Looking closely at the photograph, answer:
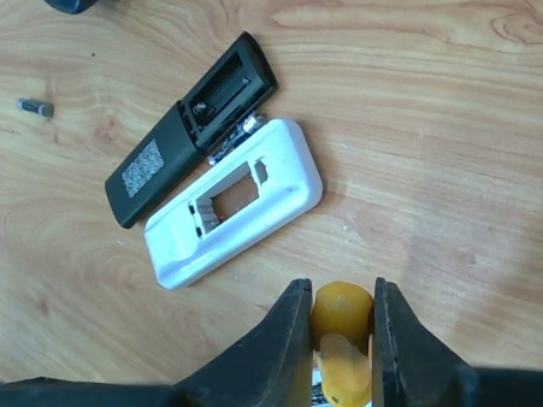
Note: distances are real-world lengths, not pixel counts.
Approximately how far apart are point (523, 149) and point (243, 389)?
17.0 centimetres

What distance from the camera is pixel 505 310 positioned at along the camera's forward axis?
0.20m

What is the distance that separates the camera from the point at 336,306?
12.5 cm

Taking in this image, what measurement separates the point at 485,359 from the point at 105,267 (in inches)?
11.22

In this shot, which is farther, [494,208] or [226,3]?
[226,3]

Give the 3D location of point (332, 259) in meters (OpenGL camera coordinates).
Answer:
(0.032, -0.029, -0.260)

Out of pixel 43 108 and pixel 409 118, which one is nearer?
pixel 409 118

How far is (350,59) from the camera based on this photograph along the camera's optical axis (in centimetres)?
25.5

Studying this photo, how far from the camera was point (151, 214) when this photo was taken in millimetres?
360

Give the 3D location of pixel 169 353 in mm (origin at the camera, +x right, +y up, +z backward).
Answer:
(-66, -99, -346)

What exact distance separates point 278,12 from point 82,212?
0.739ft

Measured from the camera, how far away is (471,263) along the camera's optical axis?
0.694 feet

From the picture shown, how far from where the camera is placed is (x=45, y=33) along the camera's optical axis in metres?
0.45

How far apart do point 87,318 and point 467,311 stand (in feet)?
1.00

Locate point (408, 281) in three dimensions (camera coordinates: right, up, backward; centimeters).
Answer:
(6.4, -3.6, -23.1)

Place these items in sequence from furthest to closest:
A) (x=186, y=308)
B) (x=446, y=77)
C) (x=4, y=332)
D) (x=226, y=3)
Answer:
(x=4, y=332) → (x=186, y=308) → (x=226, y=3) → (x=446, y=77)

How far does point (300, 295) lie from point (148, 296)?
10.00 inches

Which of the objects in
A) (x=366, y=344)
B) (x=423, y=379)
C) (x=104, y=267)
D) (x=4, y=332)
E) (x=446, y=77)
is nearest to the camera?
(x=423, y=379)

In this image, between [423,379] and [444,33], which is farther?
[444,33]

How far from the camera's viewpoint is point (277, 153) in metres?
0.26

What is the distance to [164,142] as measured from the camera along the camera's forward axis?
0.33 metres

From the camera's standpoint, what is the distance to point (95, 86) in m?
0.40

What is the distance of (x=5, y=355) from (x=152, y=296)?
237mm
